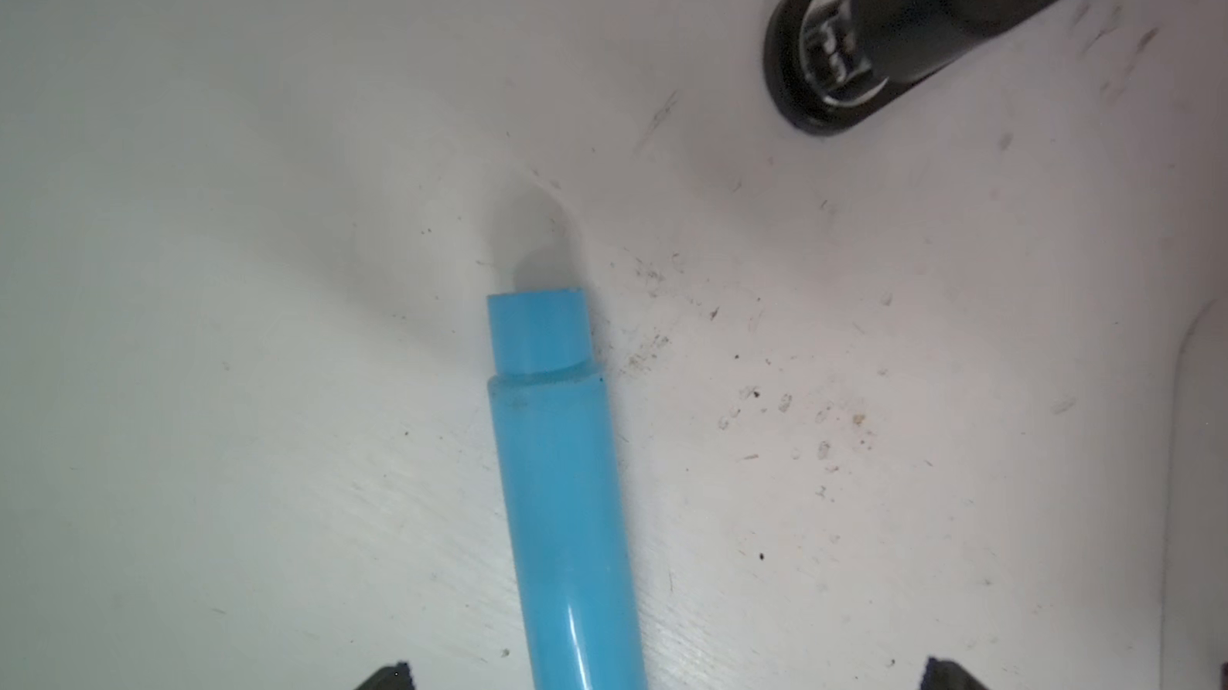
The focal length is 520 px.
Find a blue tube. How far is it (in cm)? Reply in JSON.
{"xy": [547, 389], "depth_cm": 12.4}
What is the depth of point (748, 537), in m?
0.177
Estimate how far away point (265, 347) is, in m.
0.136
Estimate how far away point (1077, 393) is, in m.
0.187
